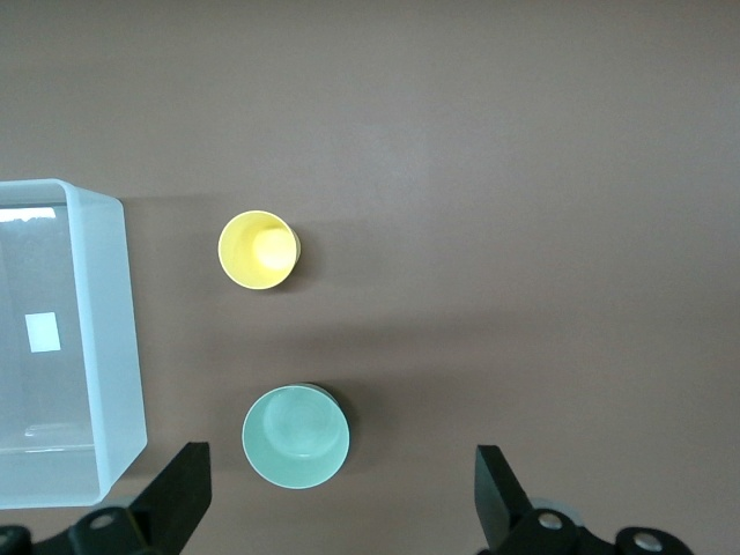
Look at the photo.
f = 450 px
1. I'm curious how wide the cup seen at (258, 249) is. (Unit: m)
Looks like 0.087 metres.
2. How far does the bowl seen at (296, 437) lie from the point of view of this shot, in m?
0.538 metres or so.
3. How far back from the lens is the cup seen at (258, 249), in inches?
20.0 inches.
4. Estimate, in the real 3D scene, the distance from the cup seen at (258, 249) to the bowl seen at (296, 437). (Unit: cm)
Just about 23.0 centimetres.
